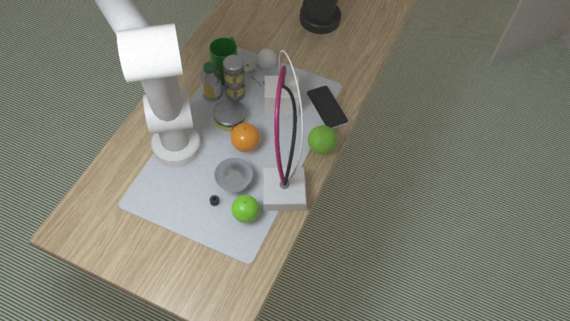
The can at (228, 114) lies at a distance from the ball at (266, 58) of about 0.21 m.
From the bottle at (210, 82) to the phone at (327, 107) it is 0.32 m.
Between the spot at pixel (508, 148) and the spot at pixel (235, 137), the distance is 1.31 m.
